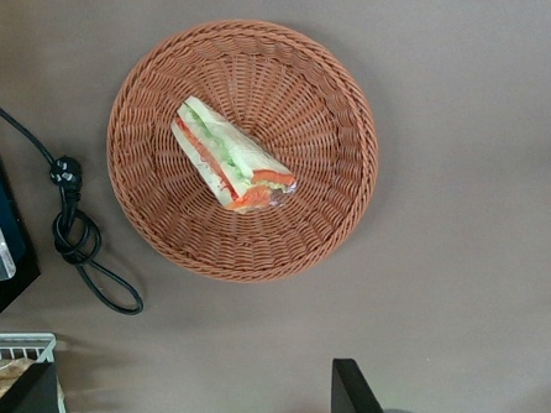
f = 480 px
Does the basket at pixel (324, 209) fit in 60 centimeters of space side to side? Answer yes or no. Yes.
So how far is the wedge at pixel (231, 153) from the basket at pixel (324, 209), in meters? Approximately 0.149 meters.
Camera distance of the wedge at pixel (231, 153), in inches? Approximately 18.3 inches.
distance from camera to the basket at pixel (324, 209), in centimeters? Approximately 55.5 centimeters.
